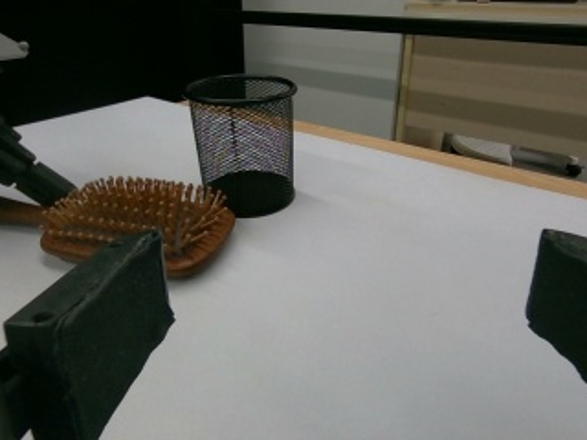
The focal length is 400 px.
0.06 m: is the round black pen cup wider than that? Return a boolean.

True

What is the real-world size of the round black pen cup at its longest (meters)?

I'd say 0.129 m.

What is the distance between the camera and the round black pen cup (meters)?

Close to 0.305 m.

